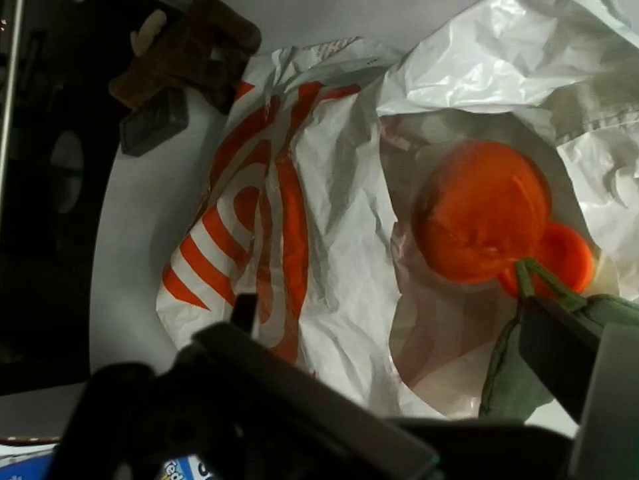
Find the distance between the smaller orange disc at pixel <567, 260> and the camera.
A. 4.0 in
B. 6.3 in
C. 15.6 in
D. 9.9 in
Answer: D
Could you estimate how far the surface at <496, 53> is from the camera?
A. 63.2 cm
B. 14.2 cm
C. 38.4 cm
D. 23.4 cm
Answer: D
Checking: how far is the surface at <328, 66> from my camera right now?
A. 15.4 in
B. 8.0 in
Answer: A
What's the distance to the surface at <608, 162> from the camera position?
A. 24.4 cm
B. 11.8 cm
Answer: A
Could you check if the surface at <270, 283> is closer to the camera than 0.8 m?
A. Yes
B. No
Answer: A
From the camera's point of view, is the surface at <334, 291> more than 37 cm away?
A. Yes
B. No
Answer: B
